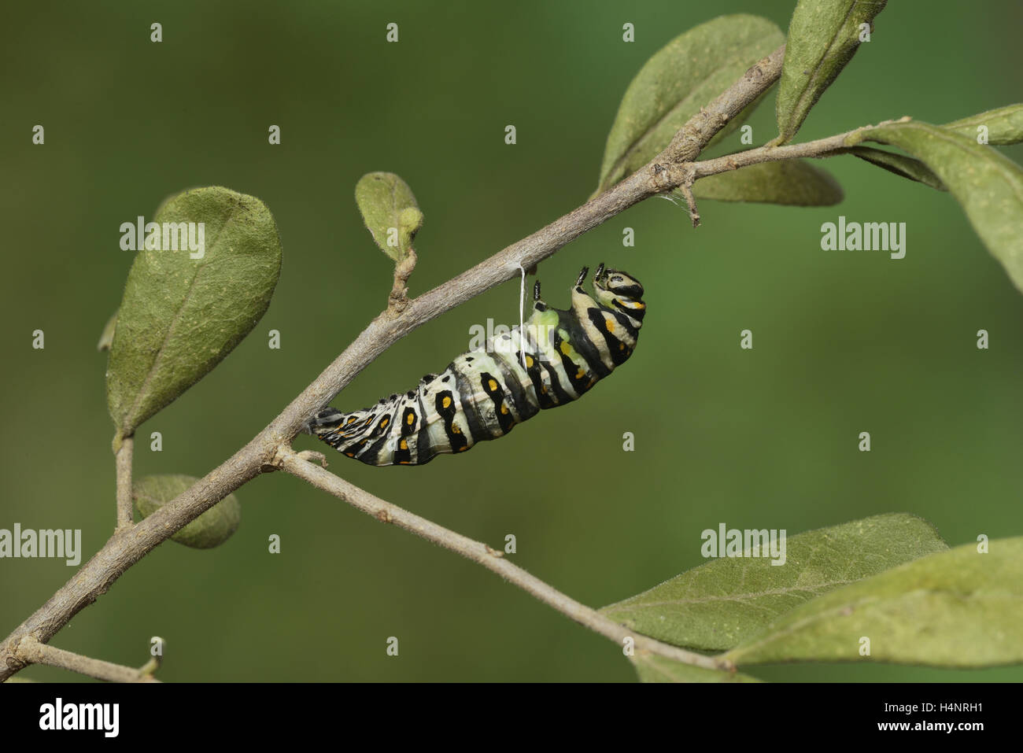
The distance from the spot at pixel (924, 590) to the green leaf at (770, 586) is two centimetres.
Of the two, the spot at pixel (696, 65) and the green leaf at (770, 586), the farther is the spot at pixel (696, 65).
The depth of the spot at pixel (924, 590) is ten centimetres.
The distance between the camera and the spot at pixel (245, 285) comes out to thirteen centimetres.
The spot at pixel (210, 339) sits thirteen centimetres from the camera.
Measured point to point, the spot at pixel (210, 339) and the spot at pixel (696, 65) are six centimetres apart.
